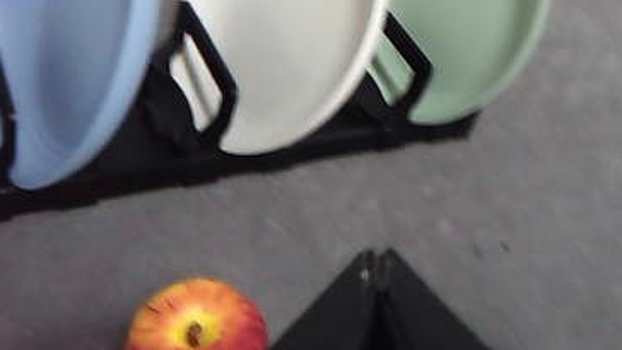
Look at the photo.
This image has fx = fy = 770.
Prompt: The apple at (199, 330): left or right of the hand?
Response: Left.

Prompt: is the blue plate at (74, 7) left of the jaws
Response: Yes.

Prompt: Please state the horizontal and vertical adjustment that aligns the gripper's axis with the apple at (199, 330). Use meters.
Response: Left 0.088 meters and down 0.158 meters.

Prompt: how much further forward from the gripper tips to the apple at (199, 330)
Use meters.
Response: Roughly 0.213 meters.

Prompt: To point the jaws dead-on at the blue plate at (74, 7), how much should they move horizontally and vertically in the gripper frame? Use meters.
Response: Left 0.193 meters and down 0.036 meters.

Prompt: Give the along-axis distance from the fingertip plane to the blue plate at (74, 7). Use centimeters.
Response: Roughly 38.3 centimeters.

